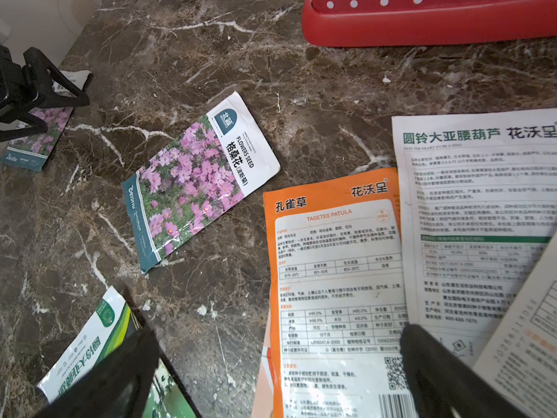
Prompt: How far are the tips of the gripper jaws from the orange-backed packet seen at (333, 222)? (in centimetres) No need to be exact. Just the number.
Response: 11

